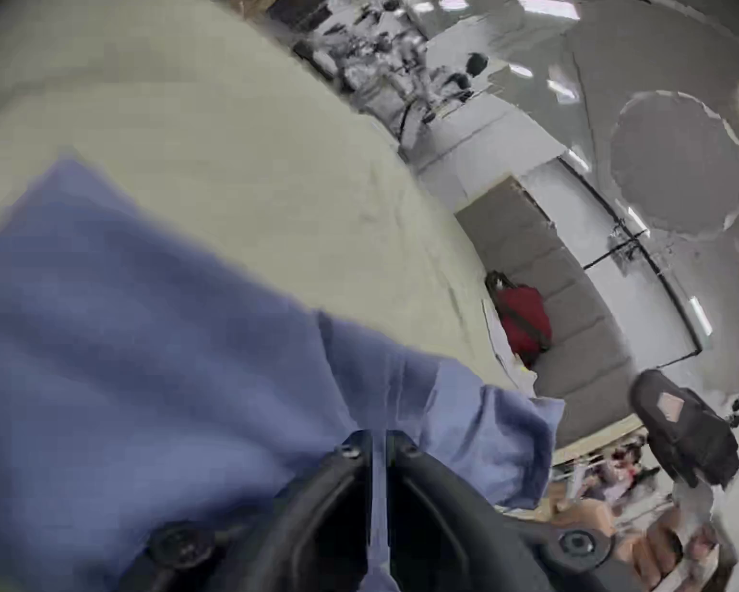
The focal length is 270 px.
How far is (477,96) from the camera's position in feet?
9.989

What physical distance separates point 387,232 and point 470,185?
2.789m

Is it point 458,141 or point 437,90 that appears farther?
point 458,141

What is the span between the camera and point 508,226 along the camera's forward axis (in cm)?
102.8

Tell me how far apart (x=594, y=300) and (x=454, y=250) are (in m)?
0.530

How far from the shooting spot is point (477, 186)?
104.26 inches

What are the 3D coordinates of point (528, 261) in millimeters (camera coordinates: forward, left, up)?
(921, -601, 141)

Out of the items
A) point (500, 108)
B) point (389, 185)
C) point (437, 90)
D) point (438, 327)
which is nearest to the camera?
point (438, 327)

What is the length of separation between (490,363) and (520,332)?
1.170 feet

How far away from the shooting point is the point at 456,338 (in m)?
0.388

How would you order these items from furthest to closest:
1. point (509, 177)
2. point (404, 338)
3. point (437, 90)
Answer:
point (437, 90) → point (509, 177) → point (404, 338)

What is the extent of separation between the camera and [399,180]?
69.4 cm

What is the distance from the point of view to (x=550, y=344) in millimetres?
731

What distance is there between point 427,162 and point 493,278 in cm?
290.1

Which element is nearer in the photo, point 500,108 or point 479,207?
point 479,207

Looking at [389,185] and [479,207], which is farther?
[479,207]

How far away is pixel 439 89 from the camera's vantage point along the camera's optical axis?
188.0 centimetres

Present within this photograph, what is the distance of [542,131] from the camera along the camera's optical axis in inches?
88.18

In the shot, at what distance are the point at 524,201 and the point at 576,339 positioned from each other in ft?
2.092

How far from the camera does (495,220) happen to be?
108.7 centimetres

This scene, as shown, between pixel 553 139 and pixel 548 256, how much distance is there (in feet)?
7.706

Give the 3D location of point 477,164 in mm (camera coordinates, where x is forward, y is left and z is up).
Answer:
(2718, -1198, 1512)

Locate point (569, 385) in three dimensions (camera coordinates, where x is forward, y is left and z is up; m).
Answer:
(0.674, -0.630, -0.272)
